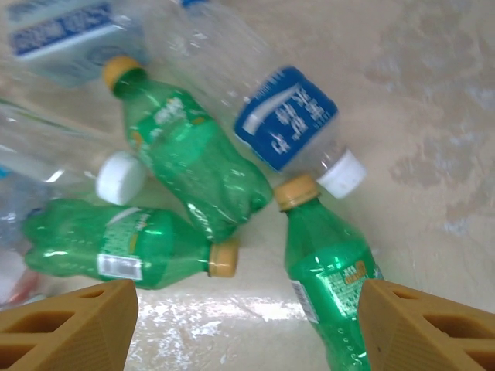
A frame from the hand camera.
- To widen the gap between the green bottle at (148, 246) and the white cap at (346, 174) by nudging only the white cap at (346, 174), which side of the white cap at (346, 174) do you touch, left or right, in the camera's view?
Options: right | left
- left
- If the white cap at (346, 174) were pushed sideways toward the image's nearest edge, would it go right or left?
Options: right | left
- right
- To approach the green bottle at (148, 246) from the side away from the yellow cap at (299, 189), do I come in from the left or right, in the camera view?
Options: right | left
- left
